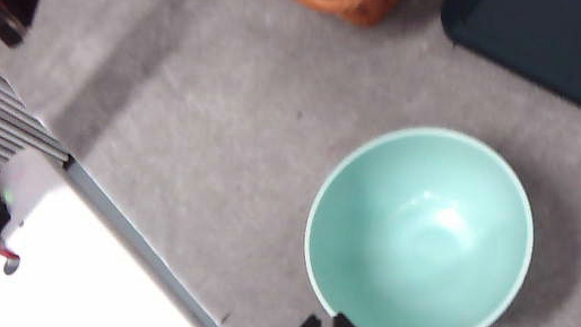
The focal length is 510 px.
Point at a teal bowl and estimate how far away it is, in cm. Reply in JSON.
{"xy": [419, 238], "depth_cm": 31.9}
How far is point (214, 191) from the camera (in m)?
0.394
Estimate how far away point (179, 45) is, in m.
0.465
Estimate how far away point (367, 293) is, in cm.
30.6
